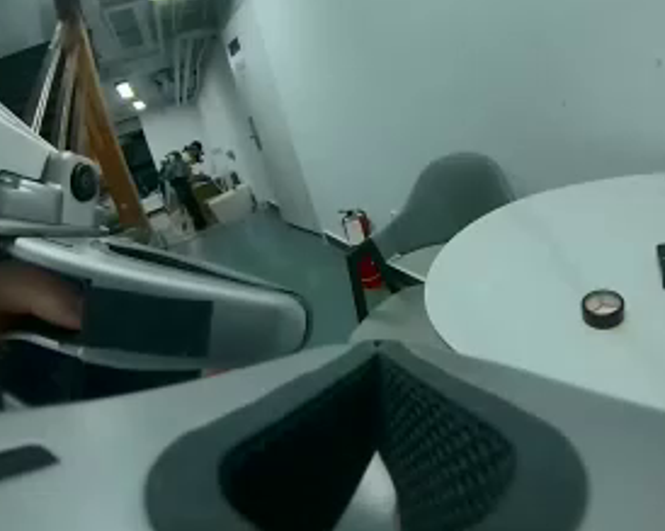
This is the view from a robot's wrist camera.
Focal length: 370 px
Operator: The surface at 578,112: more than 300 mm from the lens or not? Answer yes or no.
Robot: yes
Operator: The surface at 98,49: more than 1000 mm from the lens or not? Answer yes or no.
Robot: yes
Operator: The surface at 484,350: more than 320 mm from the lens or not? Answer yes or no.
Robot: yes
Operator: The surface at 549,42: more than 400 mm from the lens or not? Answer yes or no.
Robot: yes
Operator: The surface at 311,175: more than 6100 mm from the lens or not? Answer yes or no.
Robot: no
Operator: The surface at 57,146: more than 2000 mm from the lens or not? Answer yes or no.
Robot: no
